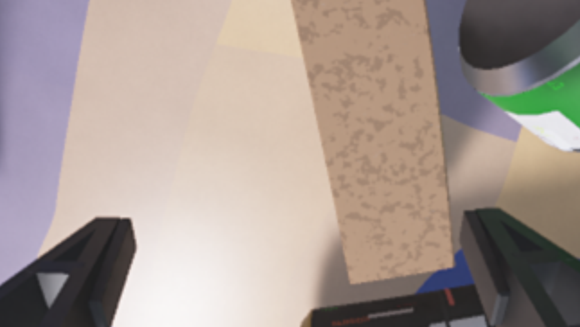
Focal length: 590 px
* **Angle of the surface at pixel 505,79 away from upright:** 23°
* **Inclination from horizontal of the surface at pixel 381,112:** 0°
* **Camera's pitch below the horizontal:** 62°
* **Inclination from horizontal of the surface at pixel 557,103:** 45°
